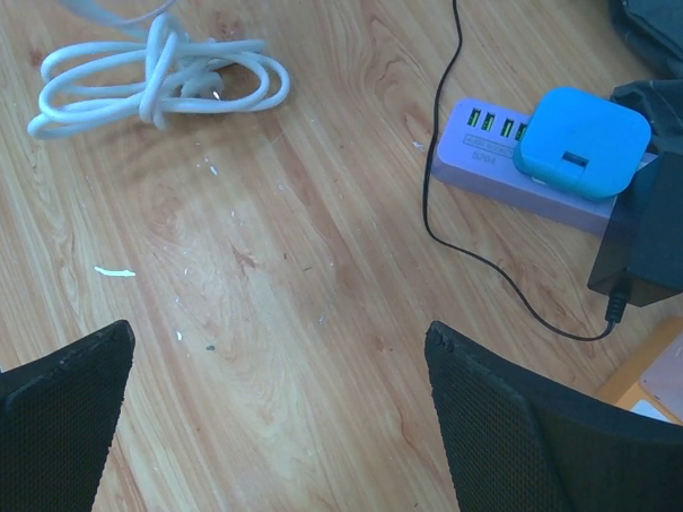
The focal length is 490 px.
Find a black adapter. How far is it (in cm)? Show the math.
Pixel: (651, 240)
Edges: (631, 304), (680, 154)
Size in pixels = sqrt((680 - 631)^2 + (304 - 154)^2) = 158 px
Physical size ≈ 8.2 cm
Distance = focal length * physical size / size in pixels = 490 * 8.2 / 158 = 25.4 cm
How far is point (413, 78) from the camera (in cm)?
36.0
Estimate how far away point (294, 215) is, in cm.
35.3
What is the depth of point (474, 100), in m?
0.318
